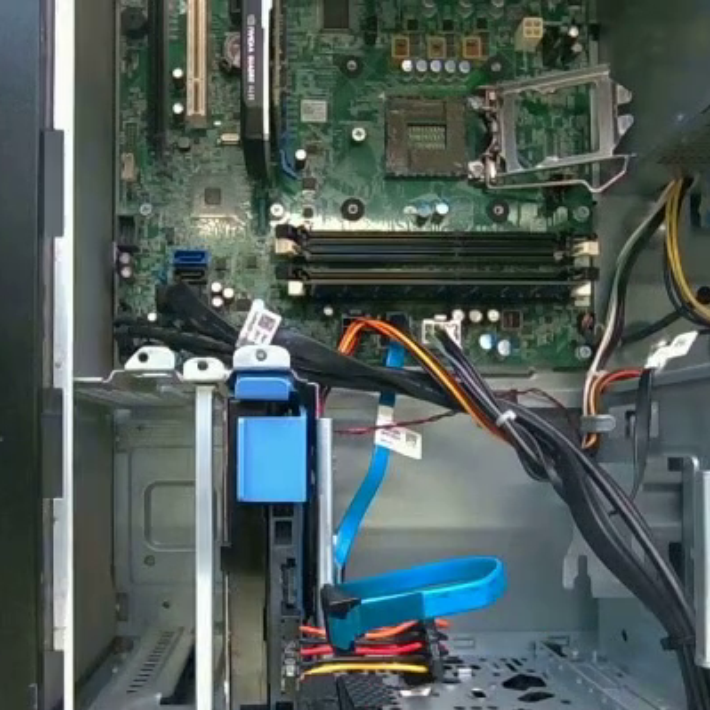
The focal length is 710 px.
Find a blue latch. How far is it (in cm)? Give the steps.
Location: (458, 586)
Endpoints: (326, 619), (505, 580)
Size in pixels = sqrt((505 - 326)**2 + (619 - 580)**2) = 183 px
Physical size ~ 5.3 cm
Depth = focal length * physical size / size in pixels = 710 * 5.3 / 183 = 20.6 cm
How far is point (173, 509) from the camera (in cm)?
37.0
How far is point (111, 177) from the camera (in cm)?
34.8
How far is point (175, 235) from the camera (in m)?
0.356
